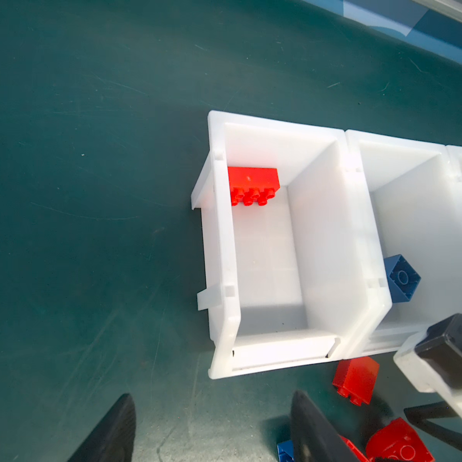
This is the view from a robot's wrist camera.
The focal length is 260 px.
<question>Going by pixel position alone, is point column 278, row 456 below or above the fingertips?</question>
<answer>below</answer>
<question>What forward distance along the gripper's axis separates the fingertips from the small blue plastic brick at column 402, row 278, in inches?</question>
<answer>5.9 in</answer>
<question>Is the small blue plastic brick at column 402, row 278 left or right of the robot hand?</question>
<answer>right</answer>
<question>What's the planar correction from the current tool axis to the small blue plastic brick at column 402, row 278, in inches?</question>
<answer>7.5 in to the right / 2.0 in down</answer>
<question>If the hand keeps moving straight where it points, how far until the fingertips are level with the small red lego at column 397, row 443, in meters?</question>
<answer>0.067 m</answer>
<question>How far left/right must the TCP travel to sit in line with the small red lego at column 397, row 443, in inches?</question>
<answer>6.5 in to the right</answer>
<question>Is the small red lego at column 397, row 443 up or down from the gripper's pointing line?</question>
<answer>down</answer>
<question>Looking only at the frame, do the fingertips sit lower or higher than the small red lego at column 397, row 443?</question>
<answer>higher</answer>
